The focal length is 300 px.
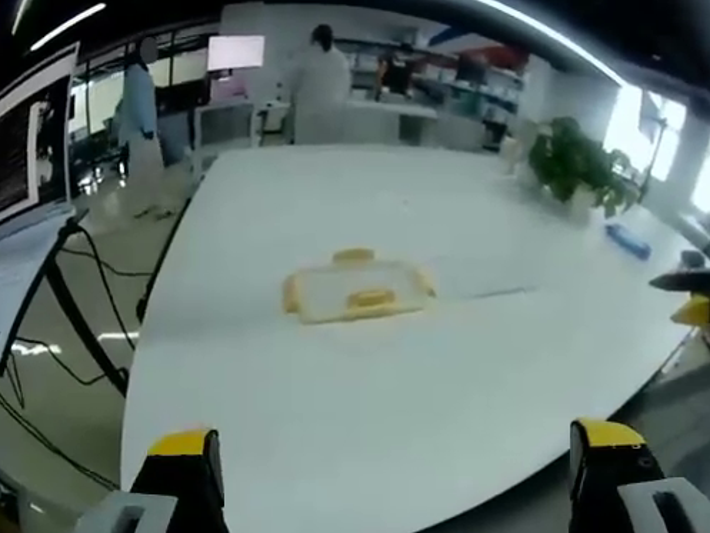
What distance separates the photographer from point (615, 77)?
9.831 ft

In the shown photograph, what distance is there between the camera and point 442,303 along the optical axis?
0.42 metres

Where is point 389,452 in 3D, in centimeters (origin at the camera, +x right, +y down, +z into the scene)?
(2.7, 17.0, 24.0)

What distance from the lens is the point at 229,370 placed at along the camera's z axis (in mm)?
308

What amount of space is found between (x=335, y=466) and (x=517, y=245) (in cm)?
56.4

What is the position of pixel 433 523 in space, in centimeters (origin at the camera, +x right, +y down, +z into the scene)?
(5.8, 21.5, 17.9)

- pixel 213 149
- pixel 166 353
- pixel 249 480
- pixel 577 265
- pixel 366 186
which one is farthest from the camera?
pixel 213 149

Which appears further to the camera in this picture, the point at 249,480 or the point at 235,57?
the point at 235,57

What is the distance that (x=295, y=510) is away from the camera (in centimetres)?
19.0

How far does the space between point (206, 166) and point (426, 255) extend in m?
1.84

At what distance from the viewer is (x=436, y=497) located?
200 mm

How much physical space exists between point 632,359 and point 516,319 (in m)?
0.23

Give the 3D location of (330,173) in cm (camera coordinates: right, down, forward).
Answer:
(-7.6, -27.3, 86.5)

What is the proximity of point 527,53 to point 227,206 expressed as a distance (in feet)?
19.59

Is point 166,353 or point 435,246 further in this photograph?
point 435,246

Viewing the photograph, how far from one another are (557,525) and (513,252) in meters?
0.51

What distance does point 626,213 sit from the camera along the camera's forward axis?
1008 mm

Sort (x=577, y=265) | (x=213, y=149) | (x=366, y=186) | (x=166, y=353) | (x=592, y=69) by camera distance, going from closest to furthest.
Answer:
(x=166, y=353)
(x=577, y=265)
(x=366, y=186)
(x=213, y=149)
(x=592, y=69)

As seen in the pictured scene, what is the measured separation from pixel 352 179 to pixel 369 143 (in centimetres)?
48.9

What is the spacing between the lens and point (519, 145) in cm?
97.9

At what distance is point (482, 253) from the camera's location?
54.2 centimetres

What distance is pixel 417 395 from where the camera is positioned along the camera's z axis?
0.29 m

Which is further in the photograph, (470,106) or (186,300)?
(470,106)
